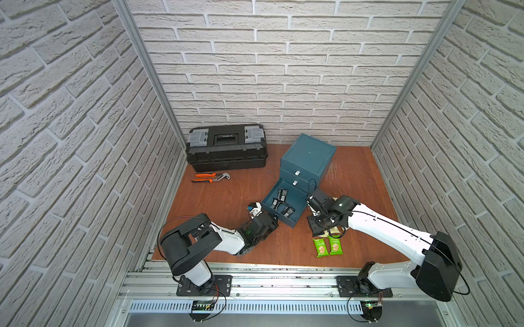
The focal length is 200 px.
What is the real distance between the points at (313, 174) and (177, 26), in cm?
79.8
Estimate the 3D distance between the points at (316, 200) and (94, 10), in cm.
91.7
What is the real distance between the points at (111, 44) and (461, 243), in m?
1.403
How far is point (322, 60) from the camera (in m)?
0.875
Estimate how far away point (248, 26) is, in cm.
77.2
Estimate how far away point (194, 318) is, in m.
0.692
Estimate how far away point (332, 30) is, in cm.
78.3
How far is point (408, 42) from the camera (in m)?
0.818
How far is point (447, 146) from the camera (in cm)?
74.6
